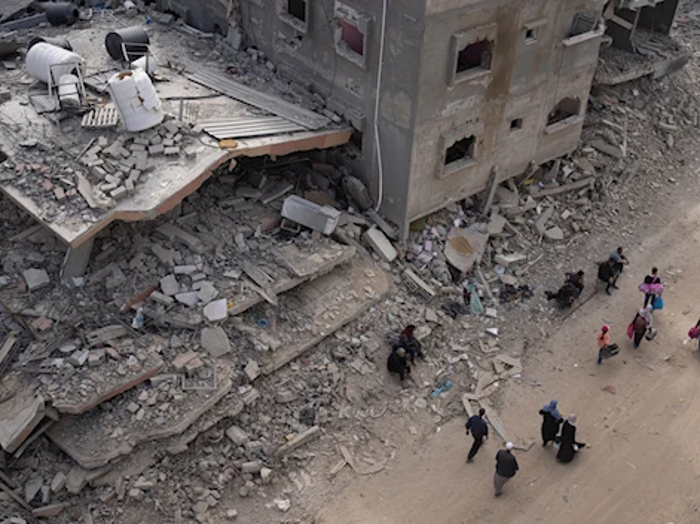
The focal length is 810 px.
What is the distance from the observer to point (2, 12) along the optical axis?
22109mm

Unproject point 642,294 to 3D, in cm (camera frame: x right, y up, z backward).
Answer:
(682, -76, -1868)

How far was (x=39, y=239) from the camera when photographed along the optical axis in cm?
1641

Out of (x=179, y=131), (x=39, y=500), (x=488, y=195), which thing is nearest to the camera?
(x=39, y=500)

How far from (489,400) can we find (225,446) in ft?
17.3

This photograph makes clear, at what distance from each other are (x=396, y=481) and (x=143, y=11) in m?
14.9

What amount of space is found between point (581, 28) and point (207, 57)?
9.23 m

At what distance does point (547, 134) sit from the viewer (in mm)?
20438

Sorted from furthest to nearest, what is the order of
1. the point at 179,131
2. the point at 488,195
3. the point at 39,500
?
the point at 488,195, the point at 179,131, the point at 39,500

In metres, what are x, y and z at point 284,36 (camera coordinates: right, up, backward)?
(-1.54, 5.34, -19.14)

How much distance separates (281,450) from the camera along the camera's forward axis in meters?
14.8

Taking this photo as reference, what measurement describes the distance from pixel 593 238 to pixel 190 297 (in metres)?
10.3

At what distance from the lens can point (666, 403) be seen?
16.1m

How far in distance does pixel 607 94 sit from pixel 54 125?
15.5m

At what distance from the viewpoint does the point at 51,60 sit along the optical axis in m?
17.8

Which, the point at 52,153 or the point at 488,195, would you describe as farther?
the point at 488,195

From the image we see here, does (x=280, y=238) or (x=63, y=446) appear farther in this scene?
(x=280, y=238)

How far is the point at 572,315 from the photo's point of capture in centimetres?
1811

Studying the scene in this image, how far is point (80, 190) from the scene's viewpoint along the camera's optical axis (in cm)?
1505

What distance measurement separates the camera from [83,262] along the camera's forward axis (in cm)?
1584

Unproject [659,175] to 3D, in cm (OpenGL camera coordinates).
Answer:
(865, 241, -2243)

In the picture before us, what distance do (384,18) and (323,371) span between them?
7.23 metres
